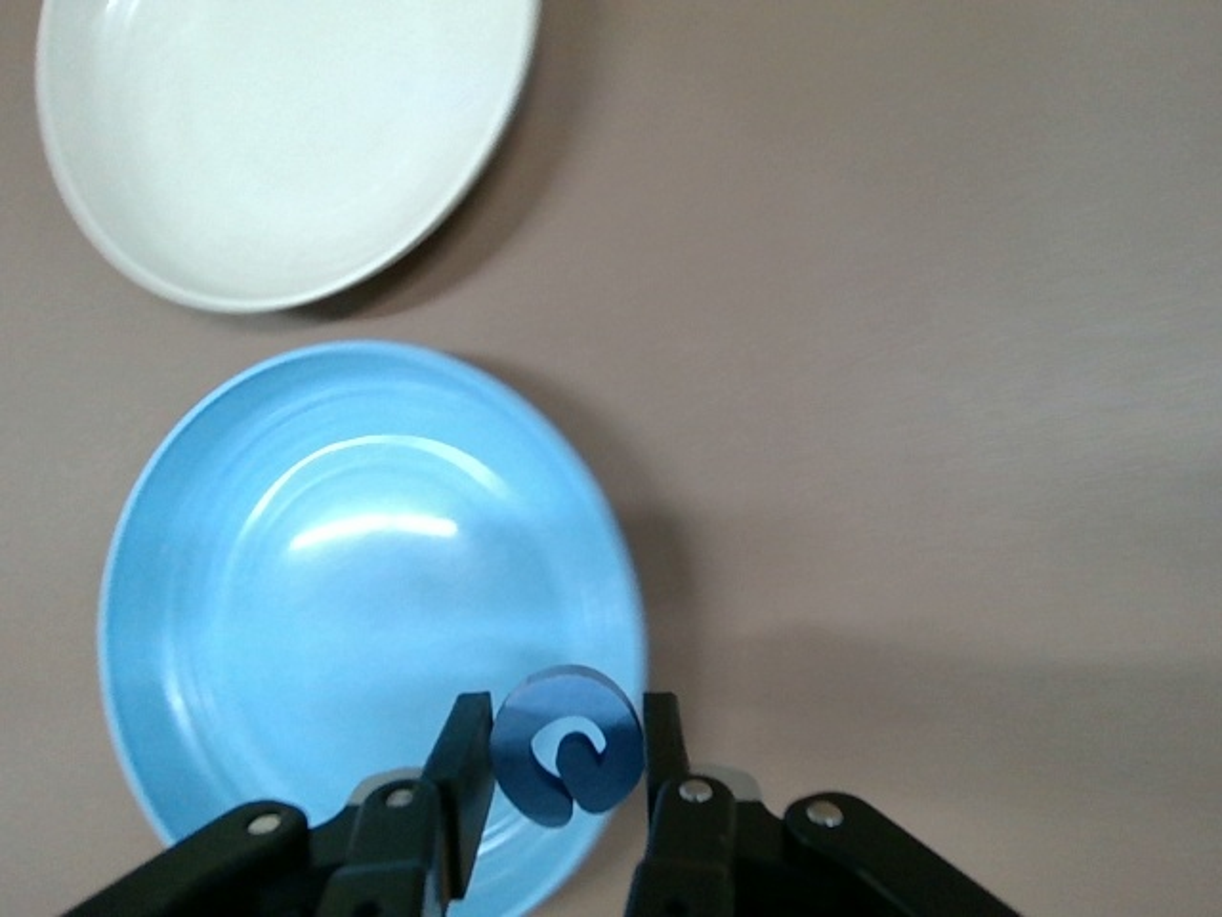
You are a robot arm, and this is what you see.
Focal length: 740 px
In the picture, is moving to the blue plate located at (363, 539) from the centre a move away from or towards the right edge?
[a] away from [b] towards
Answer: a
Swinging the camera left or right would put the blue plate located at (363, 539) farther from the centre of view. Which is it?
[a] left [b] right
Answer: b
